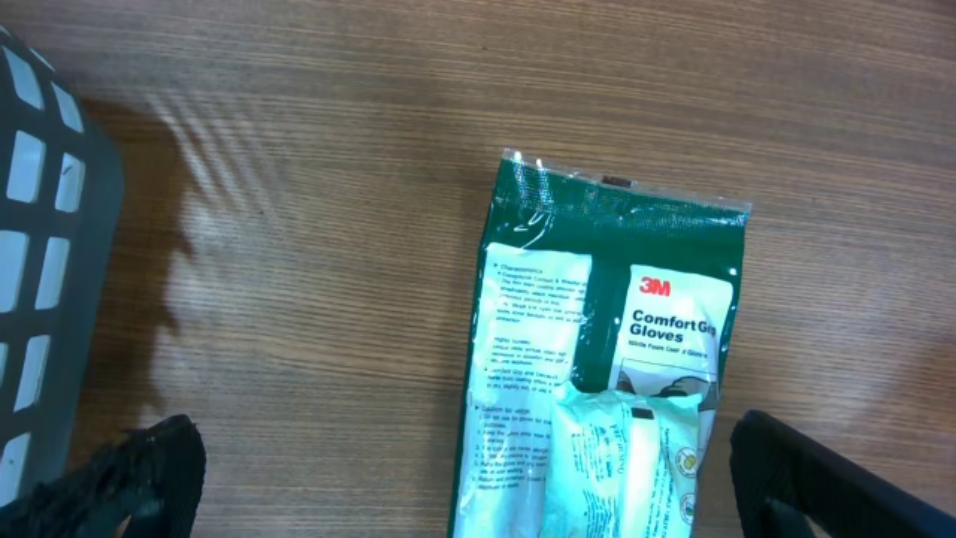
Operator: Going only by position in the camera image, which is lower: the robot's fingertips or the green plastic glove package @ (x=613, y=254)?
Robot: The robot's fingertips
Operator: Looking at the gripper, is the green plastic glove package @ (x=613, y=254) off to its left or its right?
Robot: Right
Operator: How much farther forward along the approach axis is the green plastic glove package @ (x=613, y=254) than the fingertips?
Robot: Roughly 144 mm
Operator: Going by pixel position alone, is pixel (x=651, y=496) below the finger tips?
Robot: Yes
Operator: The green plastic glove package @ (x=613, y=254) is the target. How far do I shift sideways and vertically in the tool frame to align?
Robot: Right by 65 mm; down by 25 mm
